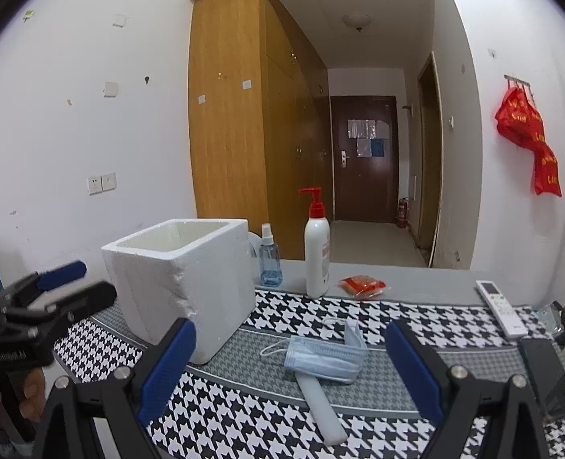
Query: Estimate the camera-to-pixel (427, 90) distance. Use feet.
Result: I'd say 6.7 feet.
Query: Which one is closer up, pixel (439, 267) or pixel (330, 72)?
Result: pixel (439, 267)
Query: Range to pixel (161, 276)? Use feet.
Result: Estimated at 0.8 feet.
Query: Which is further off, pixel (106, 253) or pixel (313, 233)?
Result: Pixel (313, 233), it's more distant.
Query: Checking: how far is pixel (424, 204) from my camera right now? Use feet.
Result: Approximately 8.0 feet.
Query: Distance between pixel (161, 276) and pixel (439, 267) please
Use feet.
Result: ~6.7 feet
